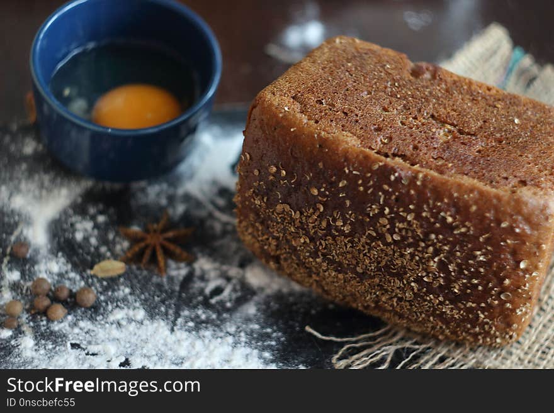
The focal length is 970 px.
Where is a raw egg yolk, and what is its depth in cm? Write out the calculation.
Location: (135, 107)
Opposite edges: (92, 110), (180, 105)
Span in pixels = sqrt((180 - 92)**2 + (110 - 105)**2) = 88 px
Real span ~ 3.6 cm
Depth = focal length * real span / span in pixels = 970 * 3.6 / 88 = 39.7 cm
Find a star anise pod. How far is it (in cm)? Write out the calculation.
Location: (157, 243)
Opposite edges: (123, 236), (193, 257)
Span in pixels = sqrt((193 - 123)**2 + (257 - 236)**2) = 73 px
Real span ~ 2.9 cm
Depth = focal length * real span / span in pixels = 970 * 2.9 / 73 = 38.5 cm
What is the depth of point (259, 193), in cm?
35.9
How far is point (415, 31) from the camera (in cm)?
48.3
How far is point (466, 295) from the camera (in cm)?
34.6
